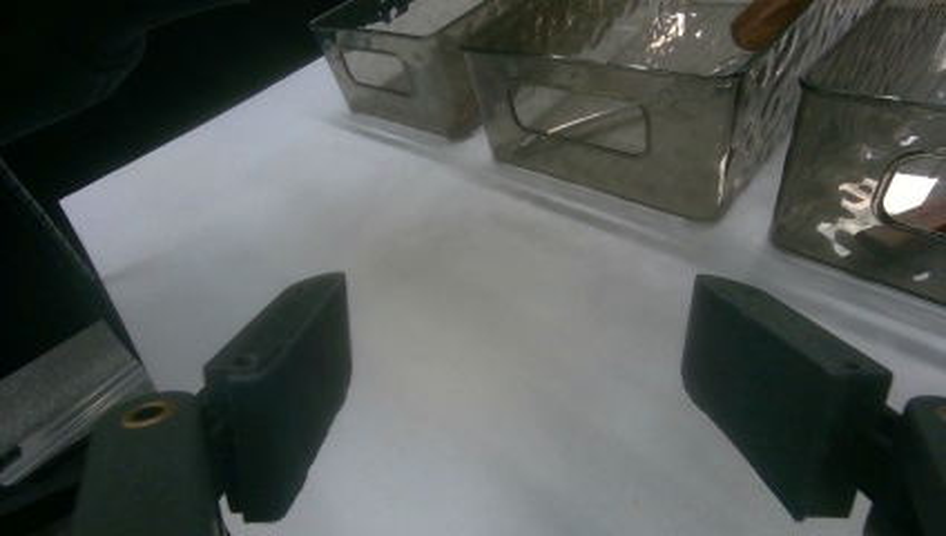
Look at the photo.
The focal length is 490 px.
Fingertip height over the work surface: 0.094 m
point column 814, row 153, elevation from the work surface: 0.054 m
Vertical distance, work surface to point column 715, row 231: 0.000 m
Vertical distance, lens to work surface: 0.178 m
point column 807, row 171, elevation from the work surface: 0.045 m
